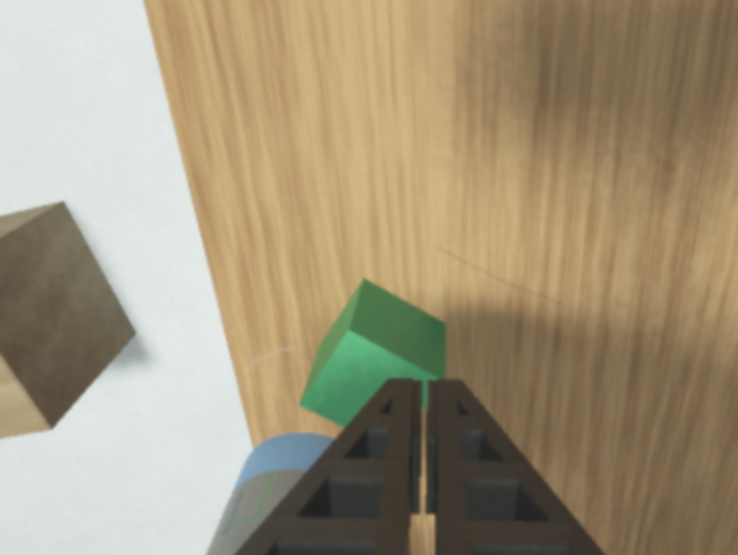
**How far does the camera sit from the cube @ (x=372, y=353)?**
0.130 m

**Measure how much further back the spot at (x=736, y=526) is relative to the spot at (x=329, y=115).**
0.043 m

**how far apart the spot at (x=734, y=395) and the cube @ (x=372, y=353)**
0.105 m

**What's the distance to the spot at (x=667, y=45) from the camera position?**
0.116 m

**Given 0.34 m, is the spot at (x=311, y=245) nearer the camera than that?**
yes

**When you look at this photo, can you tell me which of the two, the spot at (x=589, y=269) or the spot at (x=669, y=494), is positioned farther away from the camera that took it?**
the spot at (x=669, y=494)

